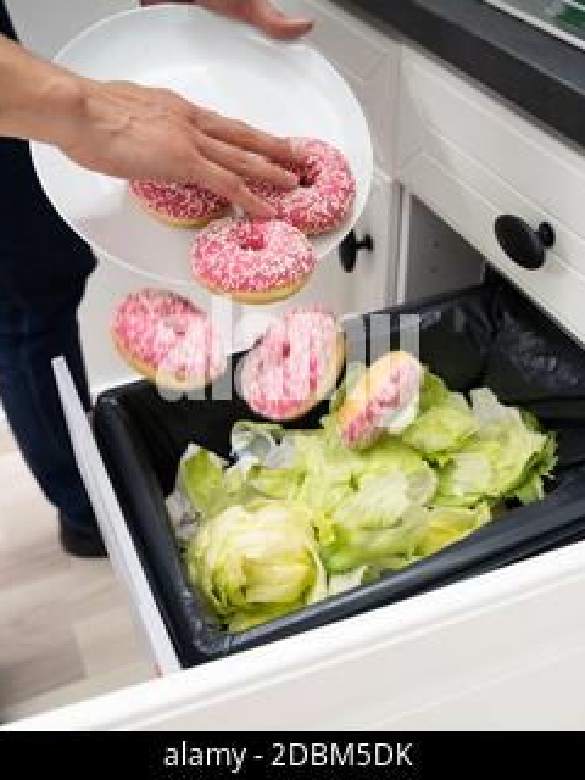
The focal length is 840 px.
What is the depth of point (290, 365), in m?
0.67
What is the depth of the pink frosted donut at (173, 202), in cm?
69.5
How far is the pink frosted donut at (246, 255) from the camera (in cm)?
64.4
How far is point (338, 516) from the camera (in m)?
0.74
